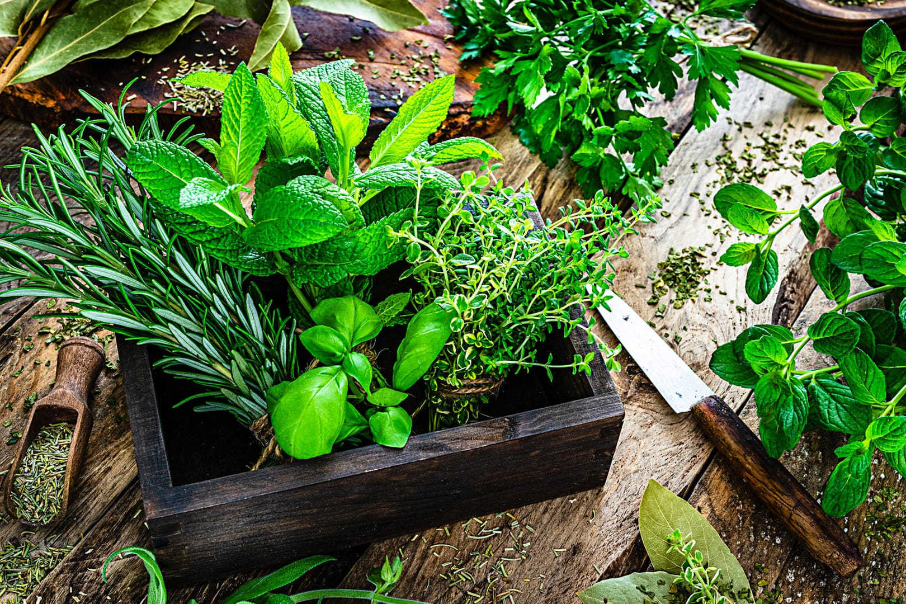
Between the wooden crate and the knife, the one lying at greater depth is the knife.
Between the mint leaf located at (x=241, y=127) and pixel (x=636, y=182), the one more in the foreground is the mint leaf located at (x=241, y=127).
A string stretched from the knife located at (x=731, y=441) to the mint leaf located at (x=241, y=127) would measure 0.309 metres.
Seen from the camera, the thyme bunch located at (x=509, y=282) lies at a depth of 0.587 metres.
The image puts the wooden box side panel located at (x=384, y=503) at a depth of 0.580 metres.
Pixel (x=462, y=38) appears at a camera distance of 0.809 metres.
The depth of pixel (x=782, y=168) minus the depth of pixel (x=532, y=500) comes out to 0.161 metres.
